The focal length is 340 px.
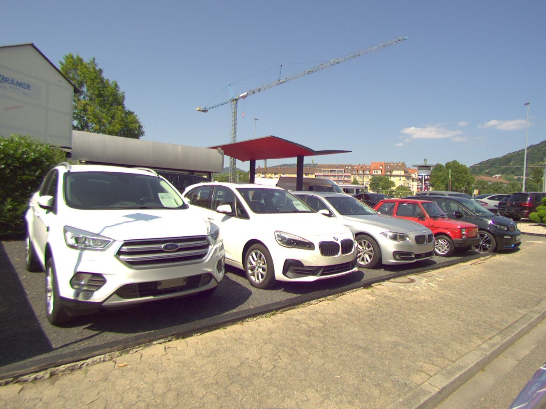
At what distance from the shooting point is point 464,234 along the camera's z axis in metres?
7.87

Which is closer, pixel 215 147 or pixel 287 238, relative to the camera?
pixel 287 238

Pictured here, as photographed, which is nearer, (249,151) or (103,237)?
(103,237)

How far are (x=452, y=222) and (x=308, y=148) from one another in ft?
41.7

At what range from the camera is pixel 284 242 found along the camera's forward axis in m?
4.69

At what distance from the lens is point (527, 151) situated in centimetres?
3124

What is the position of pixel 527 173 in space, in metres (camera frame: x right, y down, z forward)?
(23.74, -2.80, 31.21)

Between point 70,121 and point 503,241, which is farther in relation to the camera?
point 70,121

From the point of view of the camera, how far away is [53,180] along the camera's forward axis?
589 cm

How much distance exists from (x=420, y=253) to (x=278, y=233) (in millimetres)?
3264

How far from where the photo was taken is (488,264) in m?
7.41

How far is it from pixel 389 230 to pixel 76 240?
5.08 m

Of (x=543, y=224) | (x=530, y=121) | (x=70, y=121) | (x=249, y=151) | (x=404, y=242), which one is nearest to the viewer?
(x=404, y=242)

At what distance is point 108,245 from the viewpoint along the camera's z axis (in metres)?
3.17

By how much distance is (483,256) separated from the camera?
8205 mm

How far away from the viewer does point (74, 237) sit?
3.22 meters

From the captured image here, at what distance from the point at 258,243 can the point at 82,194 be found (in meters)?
2.60

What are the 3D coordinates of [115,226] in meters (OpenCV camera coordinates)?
(-1.51, 0.20, 3.28)

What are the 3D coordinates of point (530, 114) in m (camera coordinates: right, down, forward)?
(24.02, -8.12, 31.08)

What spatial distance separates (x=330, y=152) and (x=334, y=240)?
19.0 meters

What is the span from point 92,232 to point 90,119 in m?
43.8

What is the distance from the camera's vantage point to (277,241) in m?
4.71

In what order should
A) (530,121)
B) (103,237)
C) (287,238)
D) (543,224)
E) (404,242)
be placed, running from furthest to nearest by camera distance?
(530,121), (543,224), (404,242), (287,238), (103,237)
